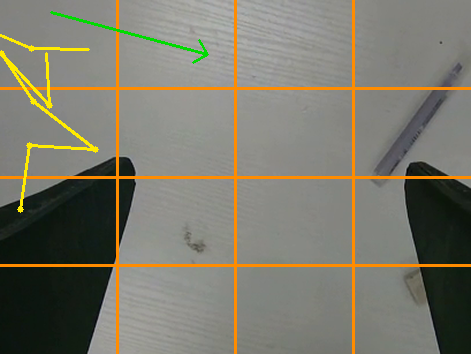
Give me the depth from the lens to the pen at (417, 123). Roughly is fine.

13 inches

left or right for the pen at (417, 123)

right

